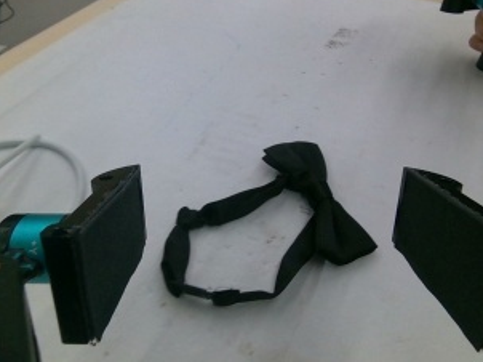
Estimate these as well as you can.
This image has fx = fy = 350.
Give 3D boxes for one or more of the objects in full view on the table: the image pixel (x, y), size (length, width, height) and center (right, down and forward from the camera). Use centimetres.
black bow tie: [333, 234], [12.9, 9.3, 2.0], [1.0, 2.5, 22.3] cm

